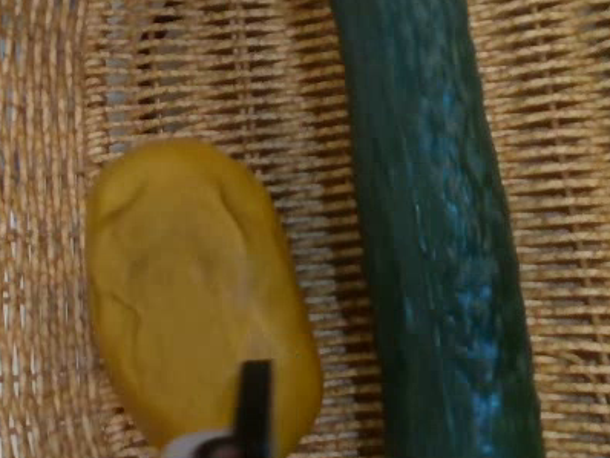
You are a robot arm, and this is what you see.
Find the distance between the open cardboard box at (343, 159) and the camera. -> Not found.
Do you see a long dark green cucumber anywhere? (yes/no) -> Yes.
Quick one: depth of pixel (25, 169)? -> Roughly 27.7 centimeters.
